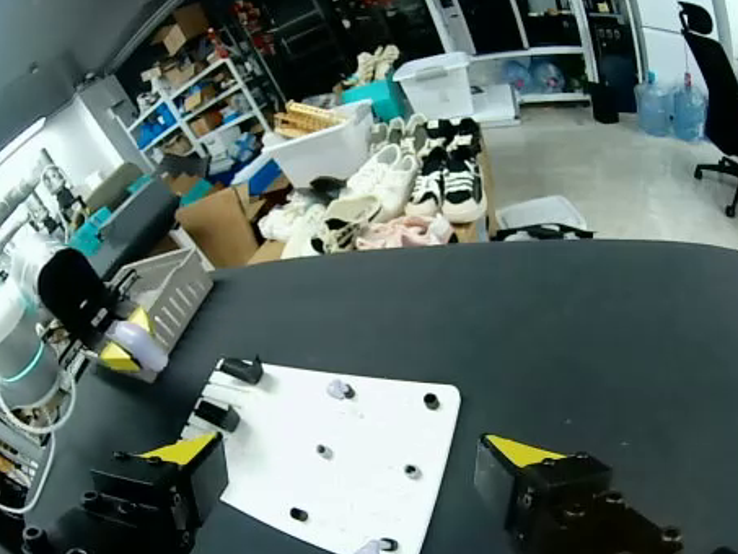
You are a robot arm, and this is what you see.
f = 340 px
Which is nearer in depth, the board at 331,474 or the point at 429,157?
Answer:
The board at 331,474 is closest.
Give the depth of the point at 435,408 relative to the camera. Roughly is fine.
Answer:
About 26 cm.
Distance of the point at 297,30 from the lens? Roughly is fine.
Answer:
Roughly 302 cm.
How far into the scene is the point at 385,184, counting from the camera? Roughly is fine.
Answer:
I'd estimate 97 cm.
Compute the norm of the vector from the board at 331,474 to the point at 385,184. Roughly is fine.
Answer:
Roughly 84 cm.
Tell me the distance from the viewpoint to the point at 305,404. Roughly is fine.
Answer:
31 cm.
